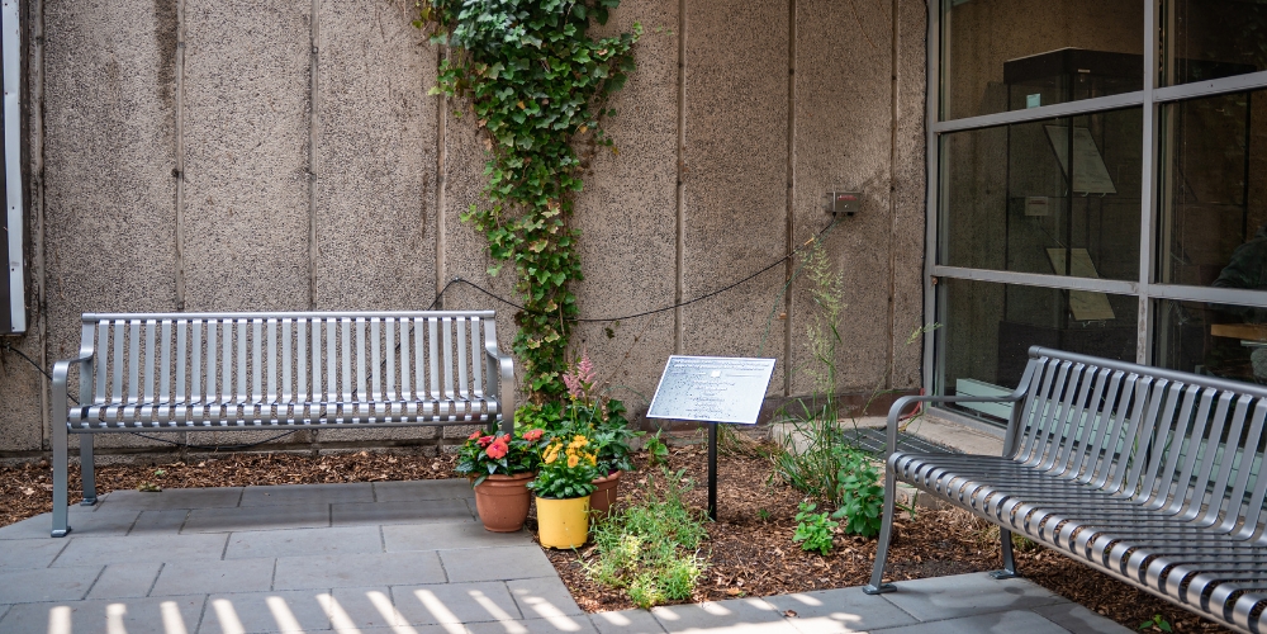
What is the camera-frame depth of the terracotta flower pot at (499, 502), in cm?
491.4
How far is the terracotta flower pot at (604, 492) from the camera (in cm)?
486.7
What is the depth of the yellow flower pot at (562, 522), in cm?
466.4
